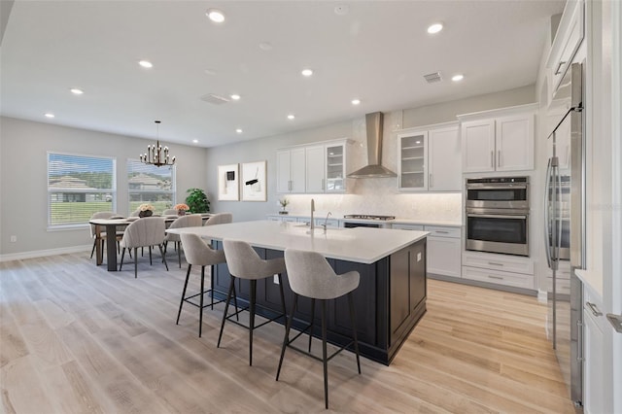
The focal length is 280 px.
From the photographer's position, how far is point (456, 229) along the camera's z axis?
4.07 meters

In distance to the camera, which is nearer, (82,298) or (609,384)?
(609,384)

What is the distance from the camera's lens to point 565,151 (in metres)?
1.80

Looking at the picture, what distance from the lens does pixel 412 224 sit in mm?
4395

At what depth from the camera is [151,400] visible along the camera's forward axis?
1766 millimetres

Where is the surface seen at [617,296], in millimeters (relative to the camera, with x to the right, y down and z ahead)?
(988, 290, 889)

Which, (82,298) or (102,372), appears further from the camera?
(82,298)

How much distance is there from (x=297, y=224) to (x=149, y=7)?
2547 mm

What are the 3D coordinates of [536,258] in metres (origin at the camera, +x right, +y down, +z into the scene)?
(2.90, 0.65, 3.54)

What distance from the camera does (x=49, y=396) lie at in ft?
5.95

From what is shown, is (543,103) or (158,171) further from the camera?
(158,171)

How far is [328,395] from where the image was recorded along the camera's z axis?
1.81 m

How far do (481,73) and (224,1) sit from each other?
321 cm

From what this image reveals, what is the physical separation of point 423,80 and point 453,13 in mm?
1402

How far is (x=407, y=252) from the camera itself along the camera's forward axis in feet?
8.40

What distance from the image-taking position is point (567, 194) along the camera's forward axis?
1744 millimetres

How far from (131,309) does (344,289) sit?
2.72 m

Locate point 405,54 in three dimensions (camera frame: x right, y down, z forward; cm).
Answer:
(105, -168, 306)

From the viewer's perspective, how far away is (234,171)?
26.4 ft

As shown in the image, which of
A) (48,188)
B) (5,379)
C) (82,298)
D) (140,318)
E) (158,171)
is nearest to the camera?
(5,379)

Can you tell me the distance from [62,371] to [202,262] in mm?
1216

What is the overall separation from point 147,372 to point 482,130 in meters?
4.67

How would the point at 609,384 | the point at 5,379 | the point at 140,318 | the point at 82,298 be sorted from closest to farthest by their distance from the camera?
the point at 609,384, the point at 5,379, the point at 140,318, the point at 82,298
